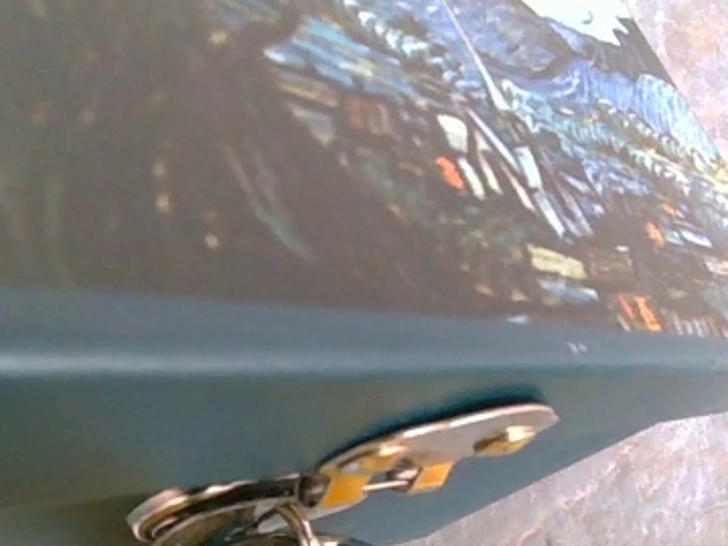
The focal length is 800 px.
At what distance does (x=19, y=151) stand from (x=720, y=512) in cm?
43.5

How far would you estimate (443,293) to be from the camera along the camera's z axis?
0.065 m

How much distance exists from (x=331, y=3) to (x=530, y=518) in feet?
0.758

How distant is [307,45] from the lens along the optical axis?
0.071 metres

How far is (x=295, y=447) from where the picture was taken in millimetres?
64

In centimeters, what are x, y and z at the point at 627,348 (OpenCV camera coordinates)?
(2.6, 0.8, 8.1)

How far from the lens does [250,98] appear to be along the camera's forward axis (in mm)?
62

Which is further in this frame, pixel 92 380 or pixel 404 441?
pixel 404 441

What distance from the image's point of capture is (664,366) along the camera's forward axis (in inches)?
3.36

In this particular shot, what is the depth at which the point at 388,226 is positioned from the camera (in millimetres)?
65

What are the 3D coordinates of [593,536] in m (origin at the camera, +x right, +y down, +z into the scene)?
(0.088, 0.101, 0.304)

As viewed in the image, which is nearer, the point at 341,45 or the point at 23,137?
the point at 23,137

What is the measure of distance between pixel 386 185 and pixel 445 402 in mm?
19

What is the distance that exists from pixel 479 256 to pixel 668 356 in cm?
2.8

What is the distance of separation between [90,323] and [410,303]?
0.026 metres

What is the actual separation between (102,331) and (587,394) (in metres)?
0.054

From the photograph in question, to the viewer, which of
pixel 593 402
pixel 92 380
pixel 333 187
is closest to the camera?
pixel 92 380

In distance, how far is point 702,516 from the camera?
39.0 centimetres

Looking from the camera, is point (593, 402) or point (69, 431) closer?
point (69, 431)

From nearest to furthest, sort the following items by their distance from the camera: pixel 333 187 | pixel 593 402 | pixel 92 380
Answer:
pixel 92 380 → pixel 333 187 → pixel 593 402

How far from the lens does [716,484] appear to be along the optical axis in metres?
0.409

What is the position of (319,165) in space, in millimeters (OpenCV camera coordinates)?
(-4, -8, 63)

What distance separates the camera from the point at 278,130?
0.062m
